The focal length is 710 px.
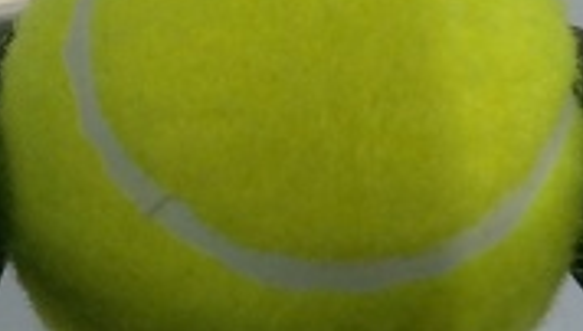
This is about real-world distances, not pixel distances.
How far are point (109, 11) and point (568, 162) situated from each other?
53 mm

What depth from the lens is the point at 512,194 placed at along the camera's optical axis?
7.5cm

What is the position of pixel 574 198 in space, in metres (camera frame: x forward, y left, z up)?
(0.084, -0.031, -0.003)

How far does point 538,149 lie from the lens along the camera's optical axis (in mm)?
78

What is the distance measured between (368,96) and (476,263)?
1.9 cm

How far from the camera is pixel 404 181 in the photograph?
69 millimetres

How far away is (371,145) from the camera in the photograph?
6.9 cm

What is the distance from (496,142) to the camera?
0.242 feet

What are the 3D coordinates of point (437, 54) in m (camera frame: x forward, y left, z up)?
(0.073, -0.014, 0.011)

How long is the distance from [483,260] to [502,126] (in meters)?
0.01

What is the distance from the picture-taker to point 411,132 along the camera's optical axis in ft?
0.23

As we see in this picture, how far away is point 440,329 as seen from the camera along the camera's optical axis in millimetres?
73

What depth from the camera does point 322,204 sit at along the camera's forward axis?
0.07 m

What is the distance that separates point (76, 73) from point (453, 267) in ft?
0.14

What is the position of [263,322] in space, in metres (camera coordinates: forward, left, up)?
(0.069, 0.003, -0.014)

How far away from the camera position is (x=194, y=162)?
6.7 centimetres

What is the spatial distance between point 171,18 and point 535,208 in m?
0.04

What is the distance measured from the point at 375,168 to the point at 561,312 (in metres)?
0.24
